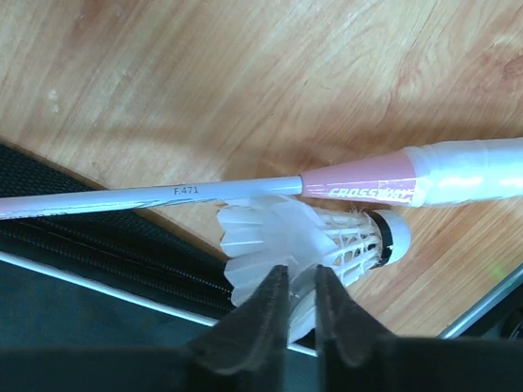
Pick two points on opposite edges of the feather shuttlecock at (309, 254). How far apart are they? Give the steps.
Physical span ≈ 4.8 cm
Edge pixels: (298, 338), (316, 208)
Span in pixels = √((316 - 298)² + (338 - 208)²) = 131 px
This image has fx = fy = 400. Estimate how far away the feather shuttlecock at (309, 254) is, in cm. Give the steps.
Depth = focal length · physical span / span in pixels = 400 · 4.8 / 131 = 14.7 cm
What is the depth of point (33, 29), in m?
0.12
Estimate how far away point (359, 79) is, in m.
0.16
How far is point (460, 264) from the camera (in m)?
0.24
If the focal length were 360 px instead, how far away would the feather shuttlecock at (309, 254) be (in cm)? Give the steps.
Depth = focal length · physical span / span in pixels = 360 · 4.8 / 131 = 13.2 cm
